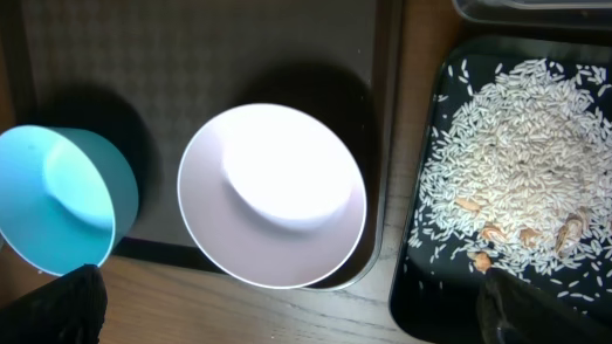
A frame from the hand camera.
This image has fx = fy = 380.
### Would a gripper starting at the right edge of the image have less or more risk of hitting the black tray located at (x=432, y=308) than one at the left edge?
more

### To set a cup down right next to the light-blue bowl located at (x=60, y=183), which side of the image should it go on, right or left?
left

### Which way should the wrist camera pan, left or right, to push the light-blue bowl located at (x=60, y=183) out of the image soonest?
right

